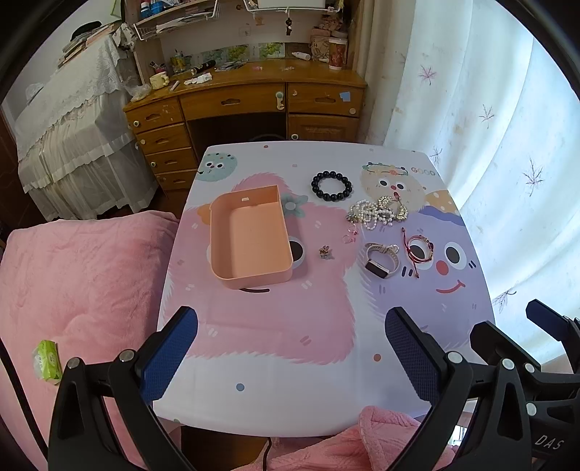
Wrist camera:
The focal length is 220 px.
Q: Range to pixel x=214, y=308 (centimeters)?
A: Roughly 35 centimeters from the viewpoint.
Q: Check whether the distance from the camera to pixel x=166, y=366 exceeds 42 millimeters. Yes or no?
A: Yes
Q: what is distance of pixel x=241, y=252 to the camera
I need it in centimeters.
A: Close to 40 centimeters.
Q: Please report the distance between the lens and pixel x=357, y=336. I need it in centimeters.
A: Roughly 32 centimeters from the viewpoint.
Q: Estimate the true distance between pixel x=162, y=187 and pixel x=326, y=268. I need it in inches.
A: Looks like 52 inches.
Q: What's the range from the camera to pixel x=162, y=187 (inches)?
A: The camera is 50 inches from pixel x=162, y=187.
